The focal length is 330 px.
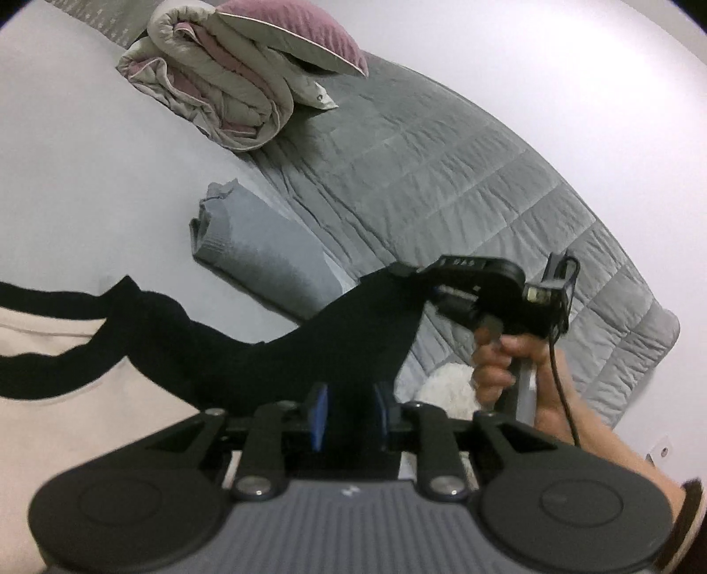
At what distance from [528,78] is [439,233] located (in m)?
0.788

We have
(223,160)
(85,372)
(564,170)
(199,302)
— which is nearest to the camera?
(85,372)

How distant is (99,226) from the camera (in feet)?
0.592

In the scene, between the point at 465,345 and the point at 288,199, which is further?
the point at 288,199

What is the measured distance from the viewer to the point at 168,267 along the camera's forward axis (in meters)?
0.230

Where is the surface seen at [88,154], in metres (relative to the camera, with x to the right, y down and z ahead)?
(-0.248, -0.150, 0.211)

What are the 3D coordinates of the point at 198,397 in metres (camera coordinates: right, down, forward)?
(-0.084, 0.047, 0.165)

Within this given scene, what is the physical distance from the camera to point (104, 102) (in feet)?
1.005

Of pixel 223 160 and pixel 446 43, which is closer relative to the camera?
pixel 223 160

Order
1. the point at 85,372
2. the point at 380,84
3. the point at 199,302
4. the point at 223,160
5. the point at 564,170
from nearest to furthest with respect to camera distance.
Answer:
the point at 85,372 → the point at 199,302 → the point at 223,160 → the point at 564,170 → the point at 380,84

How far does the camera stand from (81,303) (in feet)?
0.426

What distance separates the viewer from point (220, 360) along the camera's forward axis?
188 mm

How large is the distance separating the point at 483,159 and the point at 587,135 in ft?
1.394

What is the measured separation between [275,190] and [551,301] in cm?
74.4

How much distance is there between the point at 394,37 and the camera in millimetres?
1050

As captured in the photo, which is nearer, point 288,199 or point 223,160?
point 223,160

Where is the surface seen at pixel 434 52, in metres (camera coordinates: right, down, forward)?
(0.327, -1.021, 0.971)

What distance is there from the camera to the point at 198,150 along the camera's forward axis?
537 mm

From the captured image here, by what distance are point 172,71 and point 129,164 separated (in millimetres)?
510

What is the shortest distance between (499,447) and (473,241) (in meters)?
0.736

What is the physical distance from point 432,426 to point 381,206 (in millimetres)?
775

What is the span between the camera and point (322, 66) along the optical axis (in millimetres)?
680

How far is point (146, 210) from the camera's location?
25.3 centimetres
